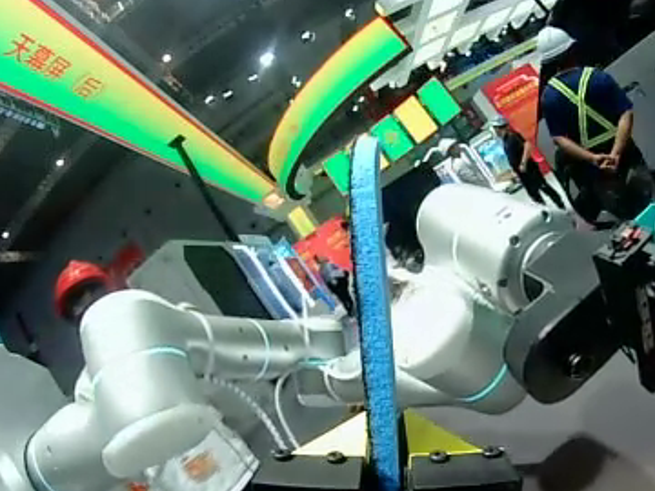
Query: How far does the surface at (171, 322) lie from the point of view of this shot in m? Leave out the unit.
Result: 0.41
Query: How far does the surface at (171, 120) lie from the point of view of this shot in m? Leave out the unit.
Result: 6.31
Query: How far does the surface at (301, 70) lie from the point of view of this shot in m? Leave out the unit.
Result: 7.05
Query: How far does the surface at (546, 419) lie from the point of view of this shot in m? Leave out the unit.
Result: 0.53
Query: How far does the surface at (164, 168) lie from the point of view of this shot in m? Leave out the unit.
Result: 7.40
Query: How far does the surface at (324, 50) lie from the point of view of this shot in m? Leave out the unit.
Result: 6.86
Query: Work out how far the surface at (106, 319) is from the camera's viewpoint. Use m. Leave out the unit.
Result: 0.37
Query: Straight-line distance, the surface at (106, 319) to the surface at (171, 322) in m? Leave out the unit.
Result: 0.08
